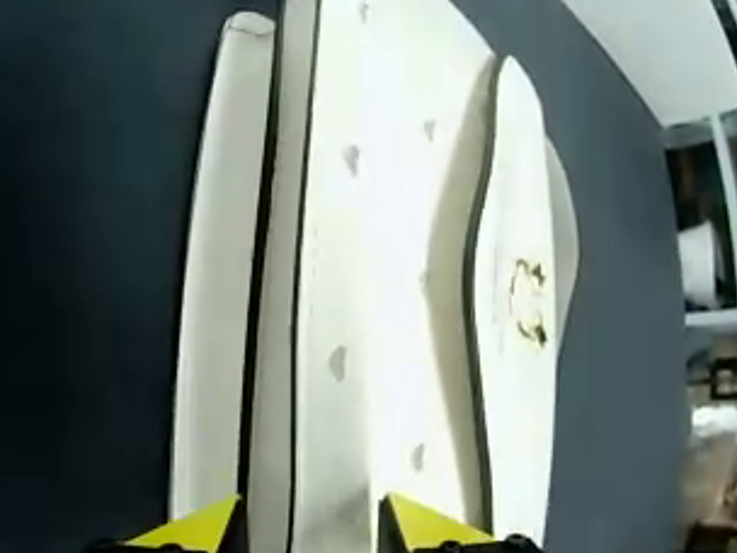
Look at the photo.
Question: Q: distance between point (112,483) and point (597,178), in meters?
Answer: about 0.399 meters

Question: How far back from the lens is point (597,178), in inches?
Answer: about 15.3 inches

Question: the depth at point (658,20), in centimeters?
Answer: about 42.7 centimeters

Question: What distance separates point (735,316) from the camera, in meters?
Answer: about 1.854 meters

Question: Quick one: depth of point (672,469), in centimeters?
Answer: about 51.0 centimeters

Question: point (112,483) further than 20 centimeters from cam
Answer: no

